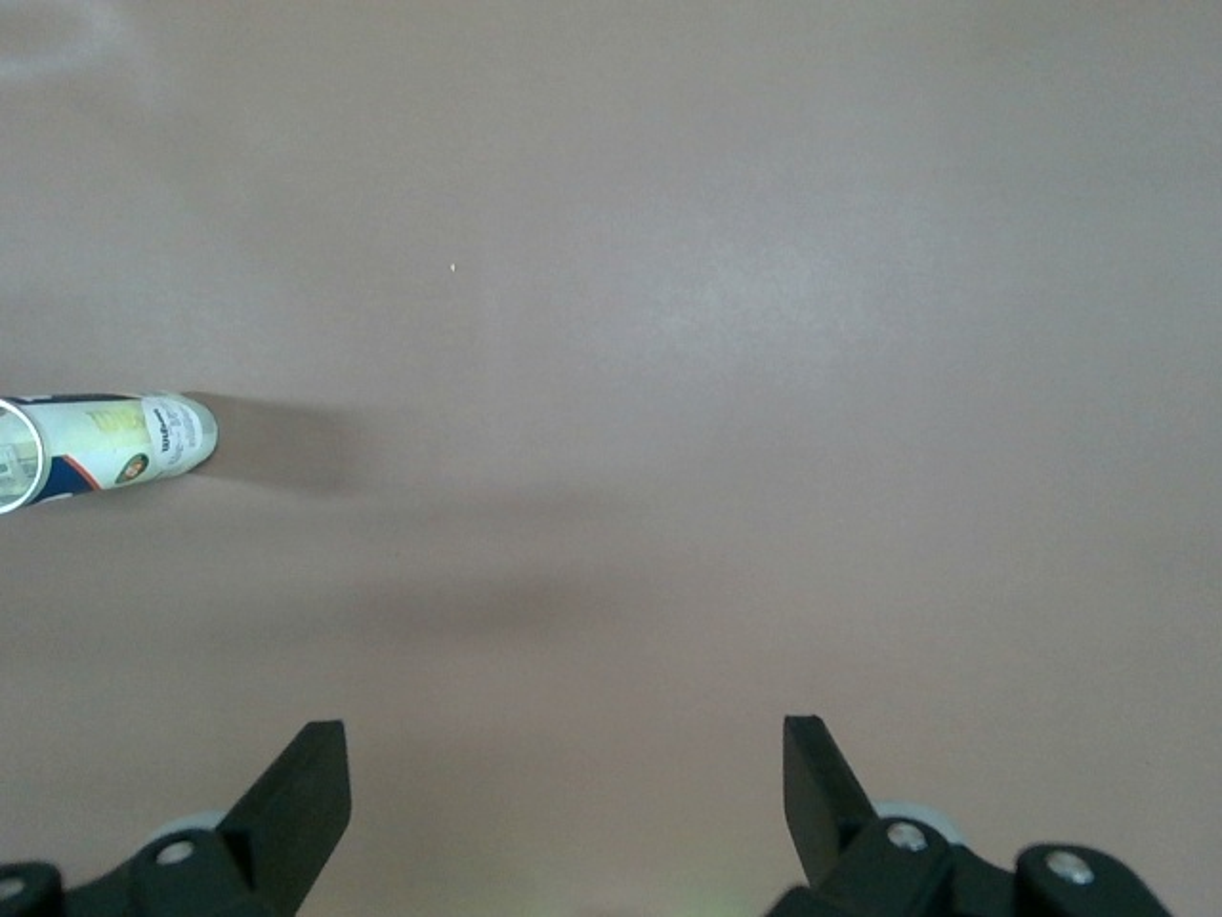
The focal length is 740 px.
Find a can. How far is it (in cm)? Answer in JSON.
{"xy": [65, 444], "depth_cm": 47.3}
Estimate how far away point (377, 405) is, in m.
0.66
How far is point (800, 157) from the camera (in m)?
0.62
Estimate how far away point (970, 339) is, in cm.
63.6
